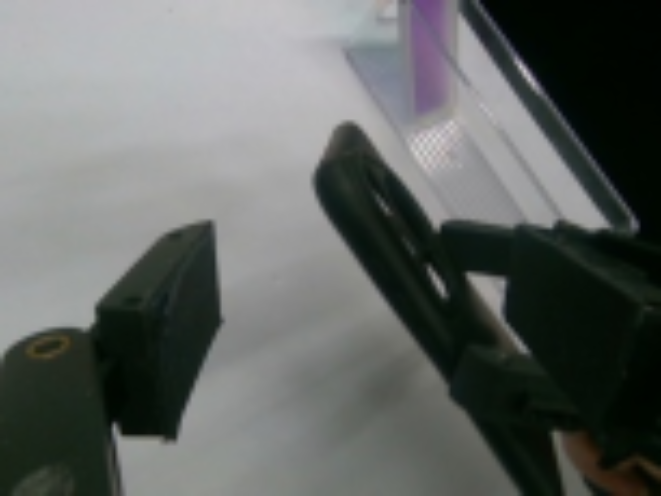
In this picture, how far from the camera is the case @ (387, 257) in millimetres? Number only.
129

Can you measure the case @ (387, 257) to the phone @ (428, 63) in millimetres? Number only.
283

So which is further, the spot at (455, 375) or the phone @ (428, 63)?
phone @ (428, 63)

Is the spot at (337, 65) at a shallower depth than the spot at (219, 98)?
No

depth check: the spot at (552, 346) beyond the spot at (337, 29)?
No

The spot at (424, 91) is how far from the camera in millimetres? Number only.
370

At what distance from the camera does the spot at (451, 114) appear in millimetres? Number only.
415

